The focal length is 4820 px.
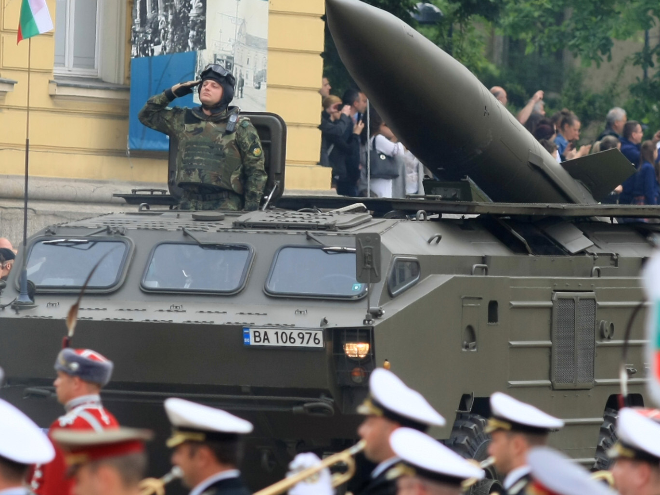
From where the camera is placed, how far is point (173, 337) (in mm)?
30079

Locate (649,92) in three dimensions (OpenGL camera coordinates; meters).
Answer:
(4.74, 2.30, -71.47)

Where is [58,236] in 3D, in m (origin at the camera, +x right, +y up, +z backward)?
(-1.83, 0.07, -32.41)

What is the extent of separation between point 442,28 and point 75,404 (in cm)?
4627

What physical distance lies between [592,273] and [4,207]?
627 inches

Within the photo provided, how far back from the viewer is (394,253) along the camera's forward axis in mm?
30657

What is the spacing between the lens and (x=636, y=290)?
34754mm

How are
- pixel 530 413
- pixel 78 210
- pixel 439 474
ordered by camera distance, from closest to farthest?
pixel 439 474 < pixel 530 413 < pixel 78 210

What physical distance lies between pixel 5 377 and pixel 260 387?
2370 millimetres

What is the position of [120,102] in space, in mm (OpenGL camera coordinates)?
(-2262, 1565, -52002)

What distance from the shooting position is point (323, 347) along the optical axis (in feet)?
96.6

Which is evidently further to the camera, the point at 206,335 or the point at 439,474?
the point at 206,335

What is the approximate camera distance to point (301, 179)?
54415mm

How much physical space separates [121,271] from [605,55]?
4283 cm

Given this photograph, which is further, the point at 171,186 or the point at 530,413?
the point at 171,186

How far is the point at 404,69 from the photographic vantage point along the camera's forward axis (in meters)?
34.6

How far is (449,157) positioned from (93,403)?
48.4ft

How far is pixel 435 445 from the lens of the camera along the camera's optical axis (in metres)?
15.0

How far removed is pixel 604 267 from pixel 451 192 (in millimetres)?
1602

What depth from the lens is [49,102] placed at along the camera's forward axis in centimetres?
5089

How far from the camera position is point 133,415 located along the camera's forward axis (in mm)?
30184

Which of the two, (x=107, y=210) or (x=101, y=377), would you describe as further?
(x=107, y=210)

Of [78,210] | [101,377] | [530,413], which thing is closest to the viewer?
[530,413]
